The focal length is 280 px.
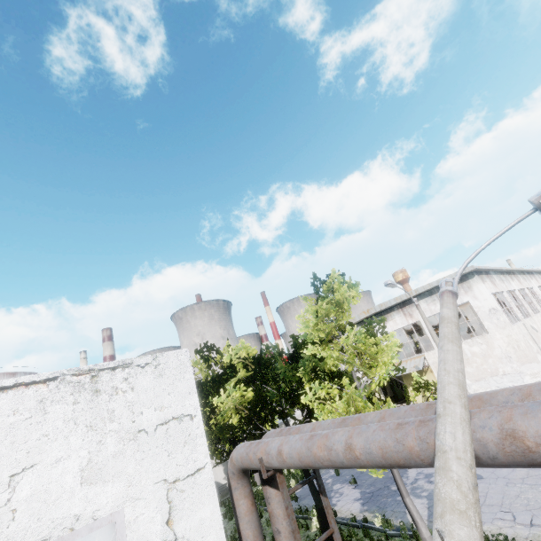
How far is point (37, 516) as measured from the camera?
4.69 meters

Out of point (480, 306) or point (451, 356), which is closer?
point (451, 356)

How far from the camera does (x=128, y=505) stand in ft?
17.7

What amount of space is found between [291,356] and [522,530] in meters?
9.19

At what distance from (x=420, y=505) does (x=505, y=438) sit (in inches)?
537

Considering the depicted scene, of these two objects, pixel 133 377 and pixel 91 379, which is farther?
pixel 133 377

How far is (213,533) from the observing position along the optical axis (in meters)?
5.92

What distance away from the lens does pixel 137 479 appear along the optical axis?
18.6 ft

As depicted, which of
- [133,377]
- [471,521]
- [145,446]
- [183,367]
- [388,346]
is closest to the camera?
[471,521]

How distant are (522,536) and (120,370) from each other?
1317cm

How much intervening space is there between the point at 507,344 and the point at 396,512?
14.4 m

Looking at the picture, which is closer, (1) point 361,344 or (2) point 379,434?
(2) point 379,434

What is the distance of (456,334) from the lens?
4.12 meters

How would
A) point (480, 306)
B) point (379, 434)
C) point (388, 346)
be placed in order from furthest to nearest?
point (480, 306), point (388, 346), point (379, 434)

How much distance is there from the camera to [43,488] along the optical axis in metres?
4.88

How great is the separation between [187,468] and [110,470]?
1.57 m

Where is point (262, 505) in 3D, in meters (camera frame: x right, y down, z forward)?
(-0.49, 15.02, 17.90)

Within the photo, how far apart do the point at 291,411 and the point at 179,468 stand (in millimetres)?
9953

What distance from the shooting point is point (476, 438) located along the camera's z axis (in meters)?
3.15

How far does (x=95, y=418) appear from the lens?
5758mm

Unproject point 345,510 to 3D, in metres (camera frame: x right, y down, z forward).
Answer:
(3.77, 12.17, 14.30)

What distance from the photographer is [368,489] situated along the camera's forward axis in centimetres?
1583

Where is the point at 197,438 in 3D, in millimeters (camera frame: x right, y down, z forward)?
(-1731, 3991, 6634)
